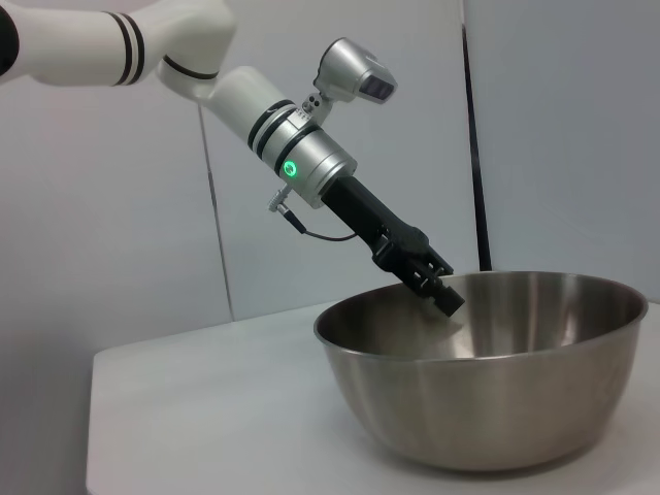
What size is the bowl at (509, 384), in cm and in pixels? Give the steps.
Actual span ≈ 19.3 cm
Edges: (333, 371), (629, 371)
Span in the image = 629 − 333 = 296 px
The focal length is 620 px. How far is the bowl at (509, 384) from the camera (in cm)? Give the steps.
Depth = focal length × actual span / span in the image = 620 × 19.3 / 296 = 40.4 cm
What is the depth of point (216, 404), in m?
0.596
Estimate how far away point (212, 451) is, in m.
0.504
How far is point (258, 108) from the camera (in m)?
0.568
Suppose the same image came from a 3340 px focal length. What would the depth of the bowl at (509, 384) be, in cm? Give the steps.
Depth = focal length × actual span / span in the image = 3340 × 19.3 / 296 = 217.8 cm
